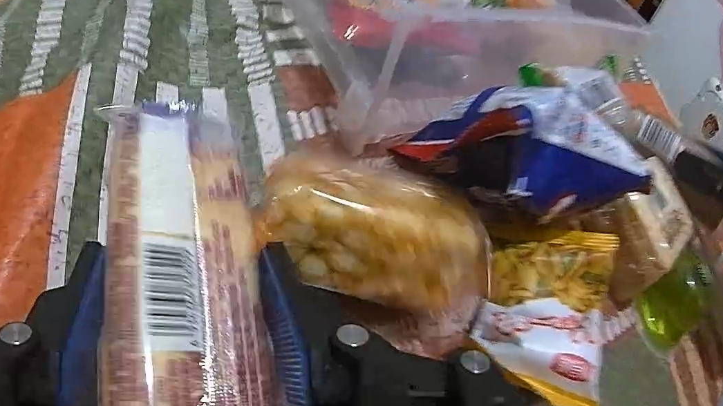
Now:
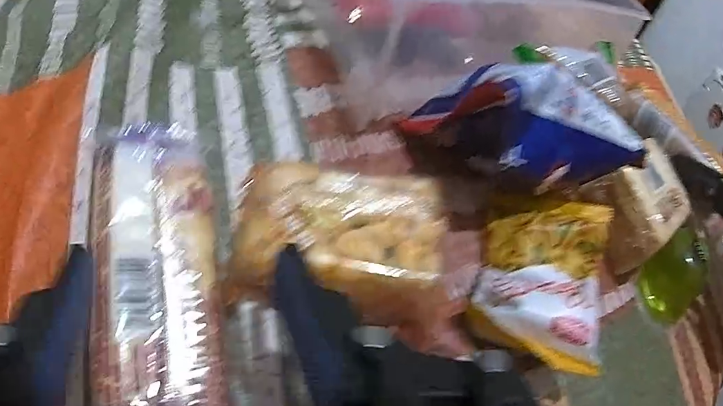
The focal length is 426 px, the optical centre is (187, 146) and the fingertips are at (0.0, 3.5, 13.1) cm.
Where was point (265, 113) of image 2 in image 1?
[256, 136]
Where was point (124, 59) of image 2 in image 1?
[109, 75]
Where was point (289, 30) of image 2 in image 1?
[281, 48]
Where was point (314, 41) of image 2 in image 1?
[308, 59]
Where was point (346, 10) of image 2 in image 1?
[342, 27]
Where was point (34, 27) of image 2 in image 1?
[17, 40]
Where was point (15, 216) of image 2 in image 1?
out of view
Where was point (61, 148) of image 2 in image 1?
[41, 172]
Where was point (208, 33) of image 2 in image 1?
[196, 49]
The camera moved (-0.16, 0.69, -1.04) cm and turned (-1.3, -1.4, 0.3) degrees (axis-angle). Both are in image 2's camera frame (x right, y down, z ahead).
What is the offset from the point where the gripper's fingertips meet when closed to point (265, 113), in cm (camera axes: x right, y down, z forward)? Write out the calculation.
Same point in image 1: (256, 136)
Lens distortion: too large to triangulate
Depth by eye ≈ 21.0 cm
Right of the camera = (x − centre x) × depth / focal length = (265 − 187) × 21.0 / 426 = 3.8 cm
Down from the camera = (y − centre y) × depth / focal length = (113 − 146) × 21.0 / 426 = -1.6 cm
From the fingertips = (right, down, depth) − fingertips = (3.8, -1.6, 21.0) − (0.0, 3.5, 13.1) = (3.8, -5.1, 7.9) cm
Would closing now pinch that exact spot? no
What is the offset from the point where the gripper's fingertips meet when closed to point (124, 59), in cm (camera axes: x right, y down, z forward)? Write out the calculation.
Same point in image 1: (109, 75)
Lens distortion: small
Without the rotation = (109, 75) rotated by (1.3, 1.4, -0.3) degrees = (119, 66)
Parallax in y = 66 − 59 = 7 px, too small to triangulate
Depth by eye ≈ 20.7 cm
Right of the camera = (x − centre x) × depth / focal length = (124 − 187) × 20.7 / 426 = -3.1 cm
Down from the camera = (y − centre y) × depth / focal length = (59 − 146) × 20.7 / 426 = -4.2 cm
From the fingertips = (right, down, depth) − fingertips = (-3.1, -4.2, 20.7) − (0.0, 3.5, 13.1) = (-3.1, -7.7, 7.6) cm
Would closing now pinch that exact spot? no
